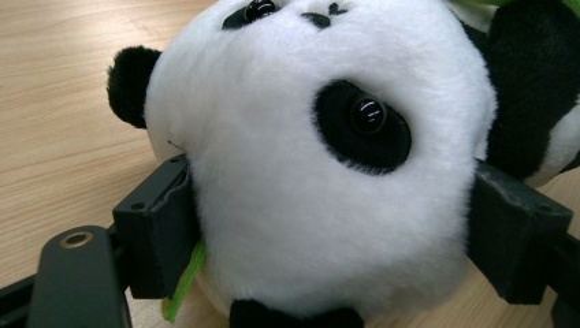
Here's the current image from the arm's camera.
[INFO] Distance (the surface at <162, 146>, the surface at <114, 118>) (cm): 9.5
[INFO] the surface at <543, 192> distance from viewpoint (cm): 21.0
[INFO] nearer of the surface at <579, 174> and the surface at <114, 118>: surface at <114, 118>
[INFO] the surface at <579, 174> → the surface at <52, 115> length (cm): 36.7
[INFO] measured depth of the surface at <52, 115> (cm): 16.5
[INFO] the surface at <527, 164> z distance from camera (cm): 8.6
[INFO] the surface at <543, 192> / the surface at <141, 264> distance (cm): 25.8
